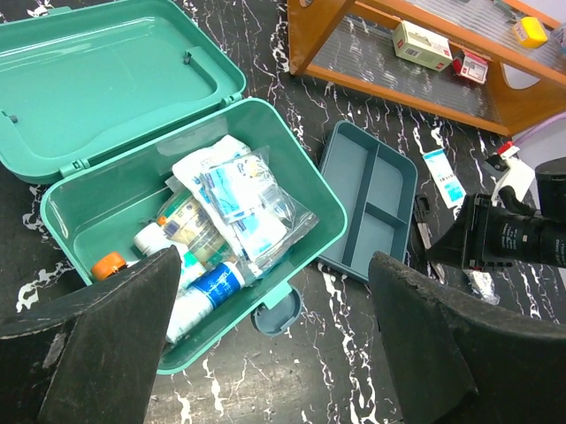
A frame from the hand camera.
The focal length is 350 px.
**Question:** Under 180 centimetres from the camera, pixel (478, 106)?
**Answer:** yep

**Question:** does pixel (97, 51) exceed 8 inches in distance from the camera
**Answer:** yep

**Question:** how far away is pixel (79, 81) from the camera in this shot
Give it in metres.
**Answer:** It's about 0.309 metres away.

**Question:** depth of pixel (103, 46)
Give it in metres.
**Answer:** About 0.333 metres from the camera.

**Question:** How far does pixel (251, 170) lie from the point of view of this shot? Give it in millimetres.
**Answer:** It's 339 millimetres away.

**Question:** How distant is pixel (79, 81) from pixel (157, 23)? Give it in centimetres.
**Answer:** About 11.5 centimetres.

